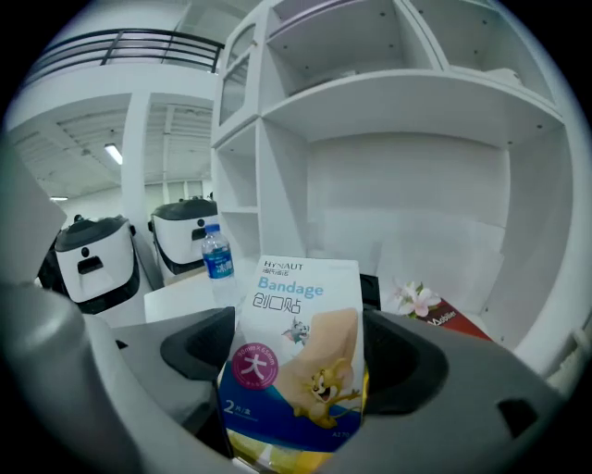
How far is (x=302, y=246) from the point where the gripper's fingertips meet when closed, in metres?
0.446

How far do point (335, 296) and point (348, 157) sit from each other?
1.724 ft

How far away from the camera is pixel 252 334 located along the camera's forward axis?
0.243ft

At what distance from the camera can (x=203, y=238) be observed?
0.879 m

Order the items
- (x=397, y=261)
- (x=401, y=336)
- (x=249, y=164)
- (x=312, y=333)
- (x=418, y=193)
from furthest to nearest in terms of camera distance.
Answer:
(x=249, y=164)
(x=397, y=261)
(x=418, y=193)
(x=312, y=333)
(x=401, y=336)

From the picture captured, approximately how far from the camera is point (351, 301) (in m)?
0.079

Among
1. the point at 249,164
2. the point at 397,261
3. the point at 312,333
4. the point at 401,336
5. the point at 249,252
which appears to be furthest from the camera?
the point at 249,252

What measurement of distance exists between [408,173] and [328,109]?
307 millimetres

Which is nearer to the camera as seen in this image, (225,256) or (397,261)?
(225,256)

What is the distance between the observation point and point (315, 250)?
588 millimetres

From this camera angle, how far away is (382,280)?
459mm

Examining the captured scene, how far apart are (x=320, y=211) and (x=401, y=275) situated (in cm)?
40.6

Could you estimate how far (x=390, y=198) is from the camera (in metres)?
0.403

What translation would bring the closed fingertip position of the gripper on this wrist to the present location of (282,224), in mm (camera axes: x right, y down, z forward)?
(-38, -92, 329)

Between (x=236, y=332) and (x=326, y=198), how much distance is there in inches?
21.76

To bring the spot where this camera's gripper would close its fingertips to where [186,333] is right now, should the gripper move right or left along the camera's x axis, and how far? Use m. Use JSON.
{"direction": "left", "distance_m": 0.040}

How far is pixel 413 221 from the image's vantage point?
1.219 ft

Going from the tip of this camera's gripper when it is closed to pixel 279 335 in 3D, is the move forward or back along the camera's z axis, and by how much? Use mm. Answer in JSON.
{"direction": "back", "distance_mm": 34}

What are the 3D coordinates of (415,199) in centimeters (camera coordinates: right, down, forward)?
(37.5, -11.7, 35.2)

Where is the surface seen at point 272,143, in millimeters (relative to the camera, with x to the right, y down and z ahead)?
(-68, -263, 345)

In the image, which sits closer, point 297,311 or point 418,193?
point 297,311

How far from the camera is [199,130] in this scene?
200.4cm

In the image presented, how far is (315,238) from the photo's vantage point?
63.1 cm

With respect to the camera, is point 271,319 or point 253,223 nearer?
point 271,319

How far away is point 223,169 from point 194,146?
133.37 inches

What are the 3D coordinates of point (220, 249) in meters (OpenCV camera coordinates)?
(-0.161, 0.027, 0.272)

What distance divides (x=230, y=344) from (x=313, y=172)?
2.007 ft
